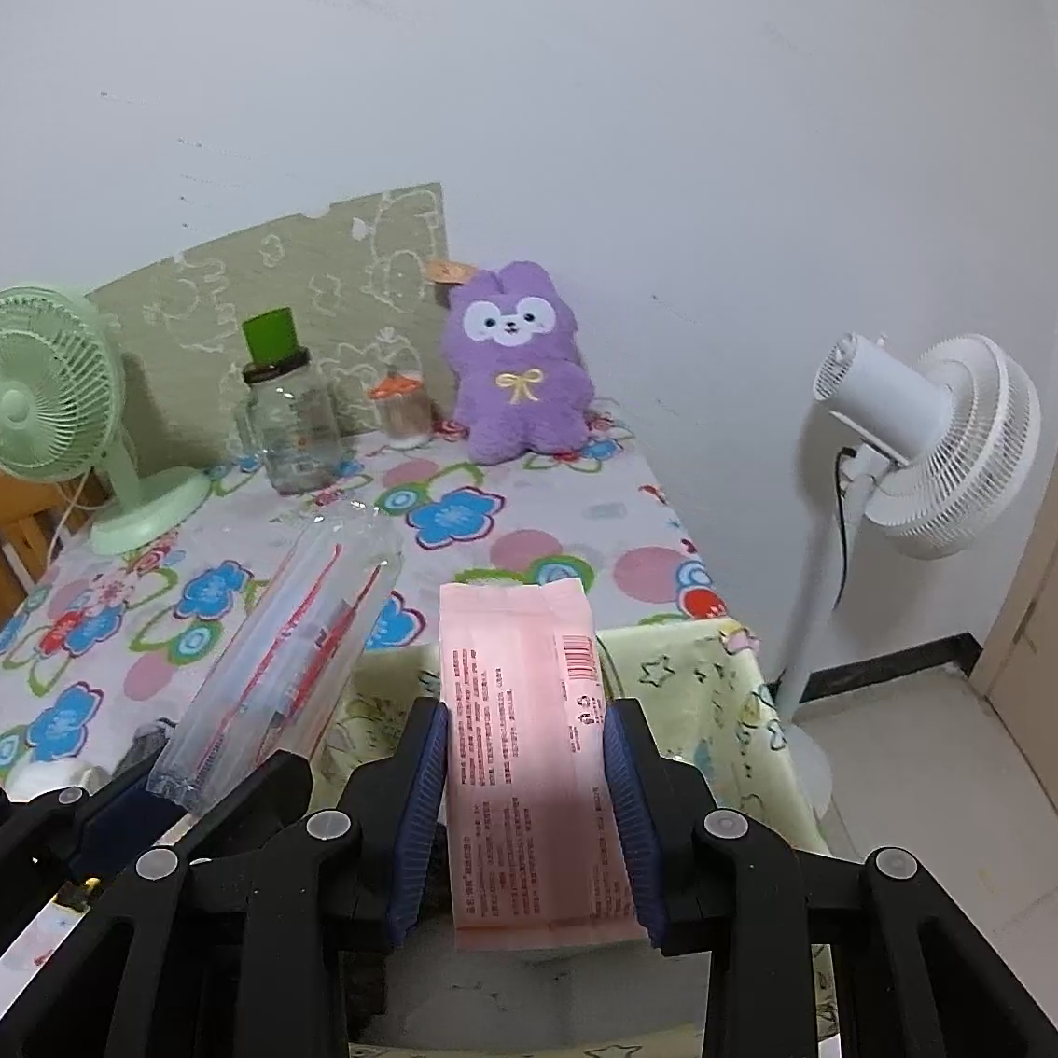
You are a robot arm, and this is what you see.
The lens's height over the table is 243 mm.
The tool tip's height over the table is 137 mm.
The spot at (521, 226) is 219 mm above the table.
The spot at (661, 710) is 56 mm above the table.
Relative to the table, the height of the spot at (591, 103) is 360 mm.
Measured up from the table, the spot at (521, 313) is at 132 mm.
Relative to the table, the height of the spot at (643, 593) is 0 mm.
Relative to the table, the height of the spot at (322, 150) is 353 mm.
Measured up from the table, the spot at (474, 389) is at 71 mm.
